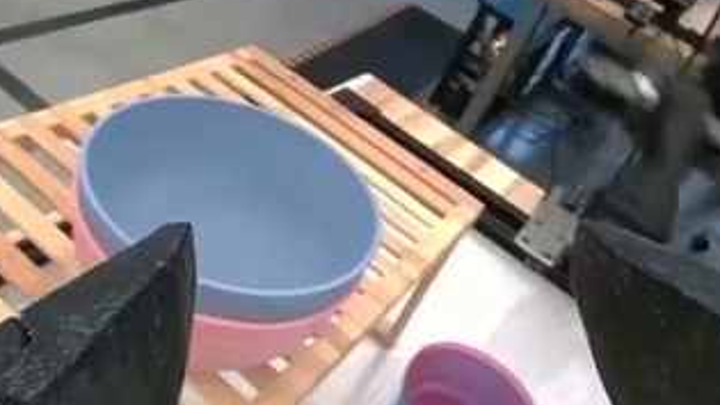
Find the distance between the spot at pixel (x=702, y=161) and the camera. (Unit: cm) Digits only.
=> 40.1
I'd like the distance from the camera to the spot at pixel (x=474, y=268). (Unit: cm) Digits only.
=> 85.9
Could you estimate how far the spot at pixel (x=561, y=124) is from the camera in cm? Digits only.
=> 307.8
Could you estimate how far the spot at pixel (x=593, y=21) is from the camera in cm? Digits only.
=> 209.7
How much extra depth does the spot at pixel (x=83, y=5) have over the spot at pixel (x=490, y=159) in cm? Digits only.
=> 162.4
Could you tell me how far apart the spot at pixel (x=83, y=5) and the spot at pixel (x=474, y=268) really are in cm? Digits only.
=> 233.5
